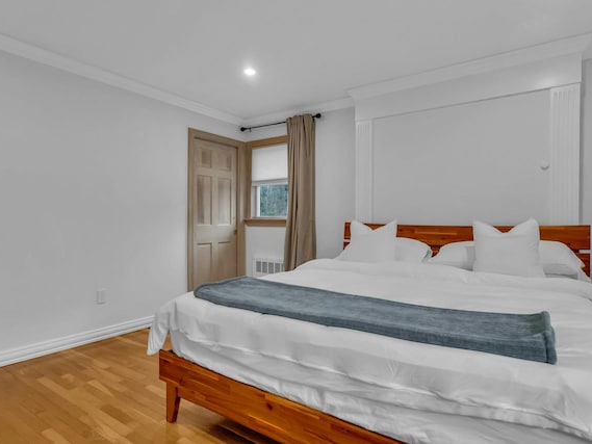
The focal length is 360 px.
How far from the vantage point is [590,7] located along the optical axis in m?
2.35

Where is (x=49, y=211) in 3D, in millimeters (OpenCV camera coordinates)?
(-2082, -88, 3039)

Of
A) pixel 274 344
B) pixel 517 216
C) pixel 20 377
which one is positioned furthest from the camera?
pixel 517 216

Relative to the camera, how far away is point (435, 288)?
7.08ft

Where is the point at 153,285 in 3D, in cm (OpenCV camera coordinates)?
(-154, 69, 388)

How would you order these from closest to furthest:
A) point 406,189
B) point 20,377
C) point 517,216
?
1. point 20,377
2. point 517,216
3. point 406,189

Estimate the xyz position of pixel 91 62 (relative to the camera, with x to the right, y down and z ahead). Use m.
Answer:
(-1.82, -1.41, 3.18)

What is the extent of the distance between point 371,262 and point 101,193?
8.47 ft

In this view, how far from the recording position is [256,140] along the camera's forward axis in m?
4.90

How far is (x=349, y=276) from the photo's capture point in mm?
2566

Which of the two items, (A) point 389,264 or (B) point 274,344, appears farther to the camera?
(A) point 389,264

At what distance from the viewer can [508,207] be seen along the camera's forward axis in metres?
3.08

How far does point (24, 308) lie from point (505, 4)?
4.18 m

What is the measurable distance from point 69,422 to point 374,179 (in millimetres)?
3188

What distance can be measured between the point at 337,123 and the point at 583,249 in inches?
105

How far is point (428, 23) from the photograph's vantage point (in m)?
2.54

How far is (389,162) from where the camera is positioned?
3716 mm

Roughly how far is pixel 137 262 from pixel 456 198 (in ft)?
10.6

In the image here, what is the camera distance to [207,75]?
3460 mm

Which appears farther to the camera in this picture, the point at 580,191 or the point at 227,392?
the point at 580,191

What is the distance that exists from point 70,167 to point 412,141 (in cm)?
322

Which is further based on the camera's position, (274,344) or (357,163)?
(357,163)

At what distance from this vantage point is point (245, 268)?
16.4ft
